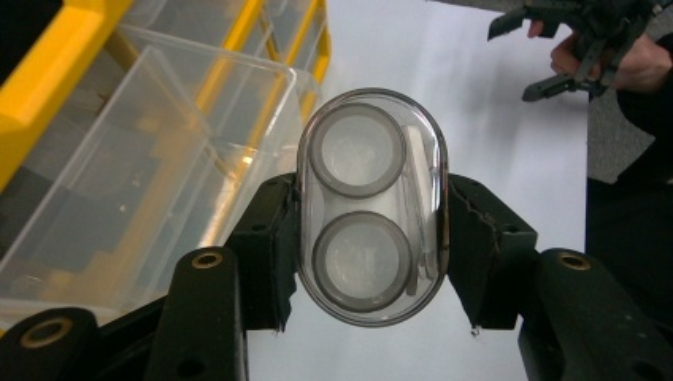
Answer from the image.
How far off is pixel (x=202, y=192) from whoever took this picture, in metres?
0.253 metres
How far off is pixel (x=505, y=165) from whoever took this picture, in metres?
0.443 metres
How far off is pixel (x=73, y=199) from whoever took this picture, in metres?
0.136 metres
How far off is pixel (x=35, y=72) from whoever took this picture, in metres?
0.123 metres
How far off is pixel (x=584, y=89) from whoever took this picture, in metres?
0.343 metres
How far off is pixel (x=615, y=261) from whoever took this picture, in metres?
0.446 metres
